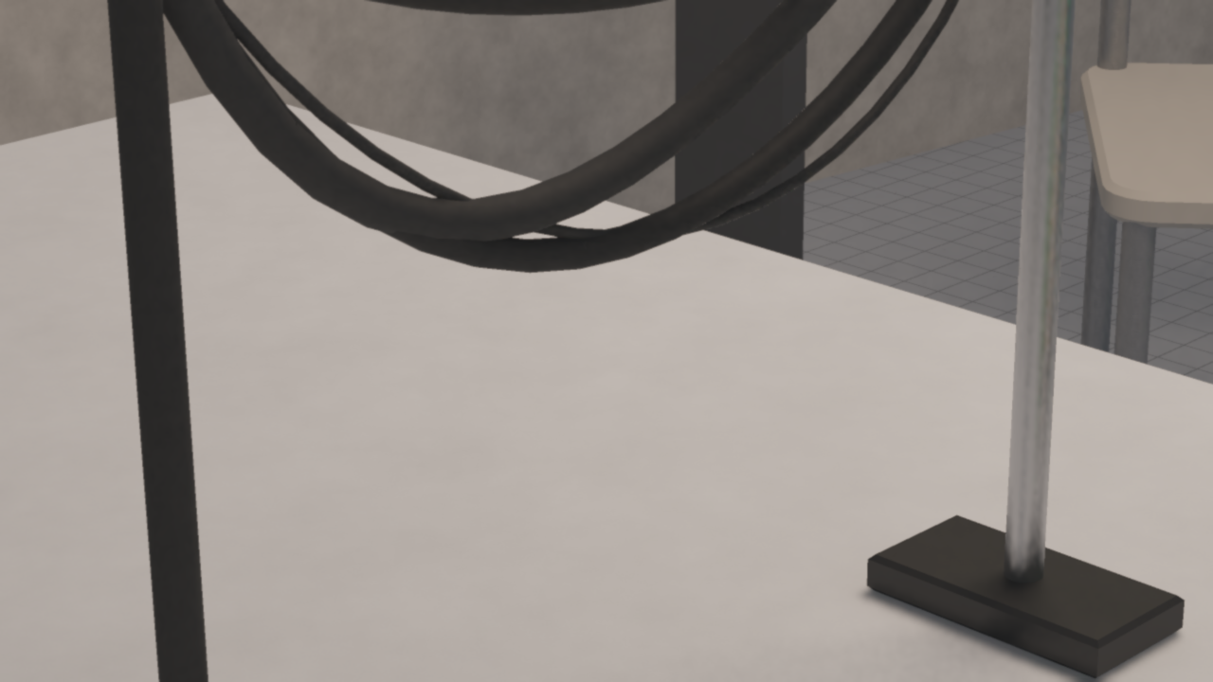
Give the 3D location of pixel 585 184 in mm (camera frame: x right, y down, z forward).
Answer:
(-6, -44, 755)

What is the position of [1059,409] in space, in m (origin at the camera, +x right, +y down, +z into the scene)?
(0.196, 0.030, 1.165)

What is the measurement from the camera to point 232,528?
41.63 inches

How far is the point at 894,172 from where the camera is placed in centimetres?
378.7

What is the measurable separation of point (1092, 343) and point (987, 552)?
1687 millimetres

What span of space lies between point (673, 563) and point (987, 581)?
0.123m

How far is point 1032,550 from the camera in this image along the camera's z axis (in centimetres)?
96.8

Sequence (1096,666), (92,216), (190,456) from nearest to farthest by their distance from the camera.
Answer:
(190,456)
(1096,666)
(92,216)

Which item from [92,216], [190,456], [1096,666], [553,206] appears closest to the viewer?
[190,456]

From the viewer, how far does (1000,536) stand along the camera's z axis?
3.311 ft

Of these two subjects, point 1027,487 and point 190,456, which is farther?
point 1027,487

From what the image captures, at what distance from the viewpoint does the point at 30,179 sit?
4.881ft

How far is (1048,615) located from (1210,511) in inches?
5.77

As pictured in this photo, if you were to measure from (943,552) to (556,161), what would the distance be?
248.0cm

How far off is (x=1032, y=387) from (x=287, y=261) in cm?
51.7

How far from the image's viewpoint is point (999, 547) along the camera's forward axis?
1.000 meters

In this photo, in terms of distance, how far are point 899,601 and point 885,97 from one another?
22.5cm

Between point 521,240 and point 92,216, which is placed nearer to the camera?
point 521,240

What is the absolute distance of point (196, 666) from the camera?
27.32 inches

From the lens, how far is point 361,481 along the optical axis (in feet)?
3.604

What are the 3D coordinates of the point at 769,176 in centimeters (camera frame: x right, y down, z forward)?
(4.9, -5.0, 81.2)

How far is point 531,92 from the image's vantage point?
3.392 m

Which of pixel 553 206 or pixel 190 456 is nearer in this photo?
pixel 190 456
